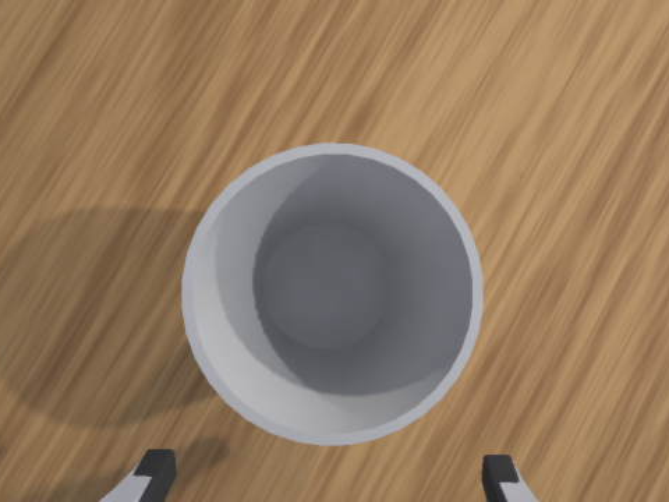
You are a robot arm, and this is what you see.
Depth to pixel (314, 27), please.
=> Roughly 236 mm.
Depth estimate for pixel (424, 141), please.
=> Pixel (424, 141) sits about 236 mm away.
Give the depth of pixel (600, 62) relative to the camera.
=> Pixel (600, 62) sits about 241 mm away.
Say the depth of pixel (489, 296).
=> It's 235 mm away.
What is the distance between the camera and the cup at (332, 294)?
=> The depth is 228 mm.
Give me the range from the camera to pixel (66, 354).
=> About 226 mm from the camera.
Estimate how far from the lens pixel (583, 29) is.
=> That's 241 mm.
